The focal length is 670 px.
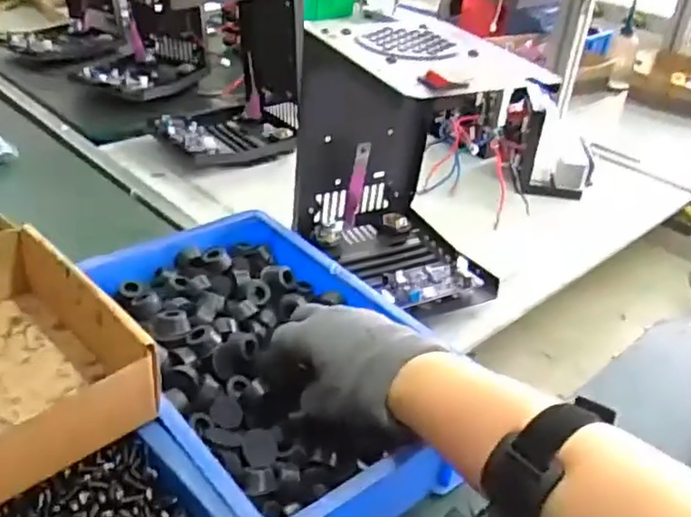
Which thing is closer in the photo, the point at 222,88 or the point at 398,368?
the point at 398,368

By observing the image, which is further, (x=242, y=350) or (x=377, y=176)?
(x=377, y=176)

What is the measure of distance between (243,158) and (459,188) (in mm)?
301

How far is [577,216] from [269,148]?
43.3 centimetres

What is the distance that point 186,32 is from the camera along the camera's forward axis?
1198 millimetres

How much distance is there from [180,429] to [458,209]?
0.571 meters

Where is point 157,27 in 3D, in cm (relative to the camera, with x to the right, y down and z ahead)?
(-33.4, -41.1, 119.7)

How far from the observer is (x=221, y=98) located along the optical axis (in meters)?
1.172

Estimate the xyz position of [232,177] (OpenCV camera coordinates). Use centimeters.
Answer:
(-15.2, -10.9, 91.0)

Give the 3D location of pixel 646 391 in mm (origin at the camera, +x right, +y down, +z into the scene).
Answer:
(261, 116, 583)

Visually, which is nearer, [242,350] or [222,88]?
[242,350]

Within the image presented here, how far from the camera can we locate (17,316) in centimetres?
47.8

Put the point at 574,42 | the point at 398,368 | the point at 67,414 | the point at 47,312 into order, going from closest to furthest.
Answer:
the point at 67,414 < the point at 398,368 < the point at 47,312 < the point at 574,42

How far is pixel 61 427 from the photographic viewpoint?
0.354 m

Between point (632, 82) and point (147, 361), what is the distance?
1328 millimetres

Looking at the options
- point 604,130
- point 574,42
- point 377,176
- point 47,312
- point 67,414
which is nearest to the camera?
point 67,414

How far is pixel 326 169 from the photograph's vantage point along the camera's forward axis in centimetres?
73.0

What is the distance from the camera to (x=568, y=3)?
1.105 metres

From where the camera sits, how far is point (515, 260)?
2.633 ft

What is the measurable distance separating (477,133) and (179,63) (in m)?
0.563

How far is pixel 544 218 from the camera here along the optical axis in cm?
87.0

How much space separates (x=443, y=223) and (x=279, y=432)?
0.483 metres

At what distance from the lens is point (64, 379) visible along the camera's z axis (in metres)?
0.427
